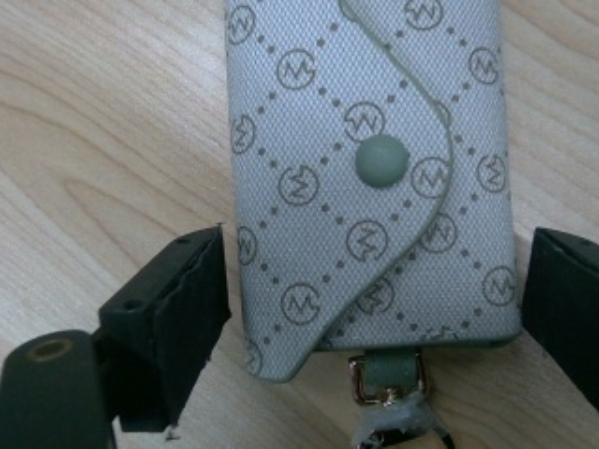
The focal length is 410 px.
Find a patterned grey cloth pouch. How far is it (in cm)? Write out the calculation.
Position in the image: (375, 212)
Edges: (237, 192), (505, 174)
Span in the image = sqrt((505 - 237)^2 + (192 - 174)^2) = 269 px
Physical span ≈ 5.8 cm
Depth = focal length * physical span / span in the image = 410 * 5.8 / 269 = 8.8 cm
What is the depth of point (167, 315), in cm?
6.4
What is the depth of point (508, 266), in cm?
8.5
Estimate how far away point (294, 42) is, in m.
0.083
